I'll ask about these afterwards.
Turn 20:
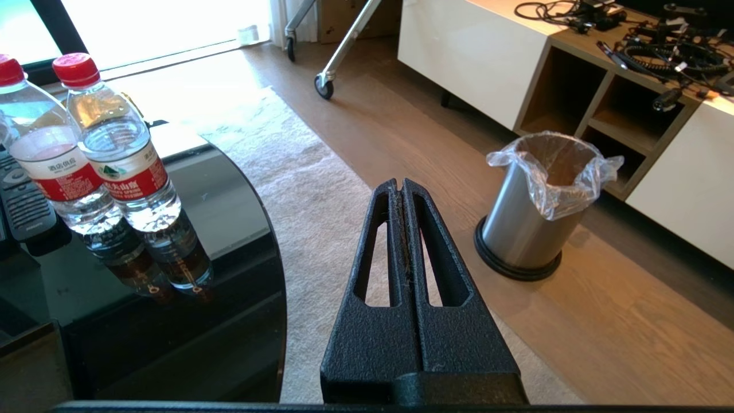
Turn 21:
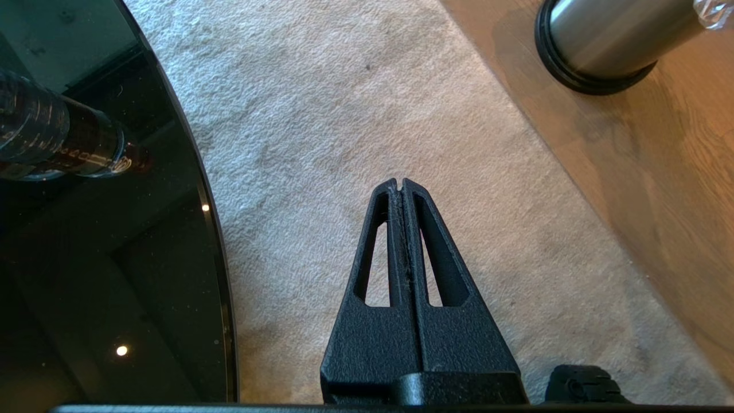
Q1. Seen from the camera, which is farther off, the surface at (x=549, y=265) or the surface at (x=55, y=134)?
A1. surface at (x=549, y=265)

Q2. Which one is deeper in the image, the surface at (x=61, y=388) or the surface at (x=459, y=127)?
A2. surface at (x=459, y=127)

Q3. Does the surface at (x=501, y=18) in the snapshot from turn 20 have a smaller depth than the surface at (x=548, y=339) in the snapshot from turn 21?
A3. nope

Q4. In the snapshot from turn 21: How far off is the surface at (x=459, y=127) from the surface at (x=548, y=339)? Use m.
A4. 0.41

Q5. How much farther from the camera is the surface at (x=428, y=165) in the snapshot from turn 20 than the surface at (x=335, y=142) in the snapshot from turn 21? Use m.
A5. 0.59

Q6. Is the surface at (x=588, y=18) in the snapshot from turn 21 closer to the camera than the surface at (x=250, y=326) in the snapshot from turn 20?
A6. nope

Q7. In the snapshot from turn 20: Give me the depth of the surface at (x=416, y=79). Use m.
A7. 1.68

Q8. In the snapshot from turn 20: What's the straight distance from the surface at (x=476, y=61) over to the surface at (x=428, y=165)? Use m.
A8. 0.37

